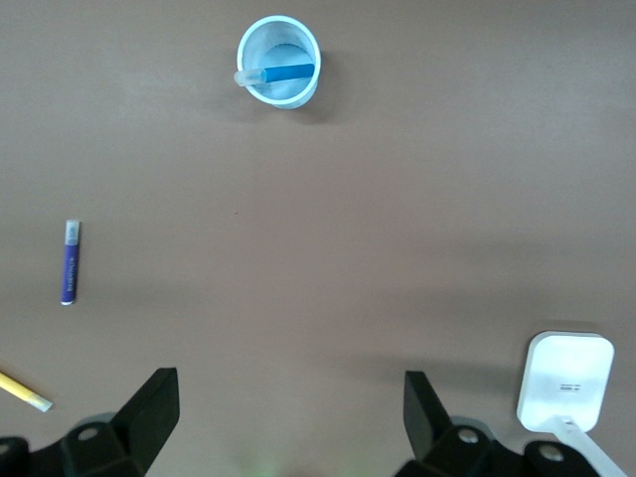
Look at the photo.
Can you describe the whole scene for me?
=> A plain greyish-brown surface holds a pale blue cup with a blue marker in it, and a blue-purple marker lies to the left. A yellow pen-like object pokes in from the left edge, and a flat white object with a handle is at the lower right. Two black gripper fingers reach in from the bottom.
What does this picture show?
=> It shows a robot gripper's view of a plain surface with a cup, some markers and a white object with a handle.
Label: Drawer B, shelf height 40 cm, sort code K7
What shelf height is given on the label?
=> The label gives a shelf height of 40 cm.
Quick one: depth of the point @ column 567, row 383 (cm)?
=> 58
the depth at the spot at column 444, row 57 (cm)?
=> 49
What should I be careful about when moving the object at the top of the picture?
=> Keep the cup upright and move it slowly so the marker in it doesn't fall out.
